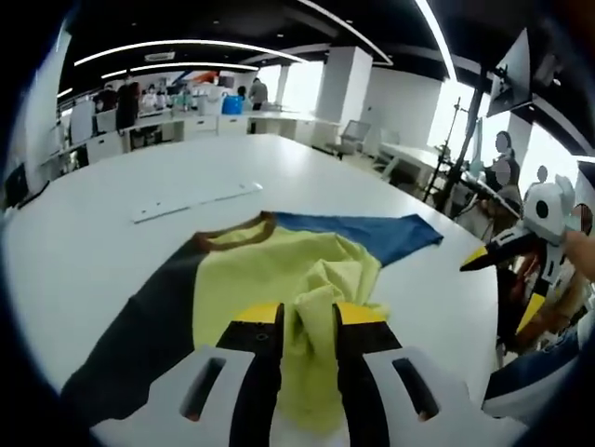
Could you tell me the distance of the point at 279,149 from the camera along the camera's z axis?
77.5 centimetres

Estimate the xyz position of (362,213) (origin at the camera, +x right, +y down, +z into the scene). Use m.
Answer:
(0.126, -0.017, 0.433)

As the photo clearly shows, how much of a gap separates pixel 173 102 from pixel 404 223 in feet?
19.348

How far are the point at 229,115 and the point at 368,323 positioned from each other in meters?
2.409

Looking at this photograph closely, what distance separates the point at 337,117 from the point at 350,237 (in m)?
3.935

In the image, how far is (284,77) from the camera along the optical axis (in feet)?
15.889

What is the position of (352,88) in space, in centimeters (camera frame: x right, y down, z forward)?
(95.0, -271.2, 329.2)

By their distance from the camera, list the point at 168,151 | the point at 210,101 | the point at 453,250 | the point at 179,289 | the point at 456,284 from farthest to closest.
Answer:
the point at 210,101
the point at 168,151
the point at 453,250
the point at 456,284
the point at 179,289

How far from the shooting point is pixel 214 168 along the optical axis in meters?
0.512

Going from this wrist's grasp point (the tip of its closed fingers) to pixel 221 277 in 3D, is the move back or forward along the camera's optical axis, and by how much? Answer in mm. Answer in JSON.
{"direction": "forward", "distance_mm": 89}

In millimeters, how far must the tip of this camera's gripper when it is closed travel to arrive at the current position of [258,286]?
112

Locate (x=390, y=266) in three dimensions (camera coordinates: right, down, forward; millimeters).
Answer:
(139, 76, 301)

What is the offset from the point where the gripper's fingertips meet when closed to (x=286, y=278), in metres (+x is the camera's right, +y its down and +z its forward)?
(-0.022, 0.021, 0.114)

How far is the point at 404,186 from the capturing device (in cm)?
227.9

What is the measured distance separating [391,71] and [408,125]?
4.716 ft

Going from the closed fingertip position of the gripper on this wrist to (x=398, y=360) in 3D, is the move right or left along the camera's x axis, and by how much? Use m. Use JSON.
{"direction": "right", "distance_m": 0.039}

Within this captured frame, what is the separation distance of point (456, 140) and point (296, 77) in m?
4.473

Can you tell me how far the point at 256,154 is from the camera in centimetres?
67.2

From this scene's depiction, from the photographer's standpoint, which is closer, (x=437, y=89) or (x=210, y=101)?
(x=210, y=101)

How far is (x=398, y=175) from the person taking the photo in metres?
2.364

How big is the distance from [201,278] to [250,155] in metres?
0.535

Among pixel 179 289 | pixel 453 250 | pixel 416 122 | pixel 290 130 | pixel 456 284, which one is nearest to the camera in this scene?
pixel 179 289

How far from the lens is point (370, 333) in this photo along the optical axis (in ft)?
0.255

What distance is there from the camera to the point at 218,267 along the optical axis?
8.70 inches

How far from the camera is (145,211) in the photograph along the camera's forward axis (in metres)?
0.290

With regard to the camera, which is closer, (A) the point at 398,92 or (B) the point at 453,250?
(B) the point at 453,250

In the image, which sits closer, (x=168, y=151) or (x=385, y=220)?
(x=385, y=220)
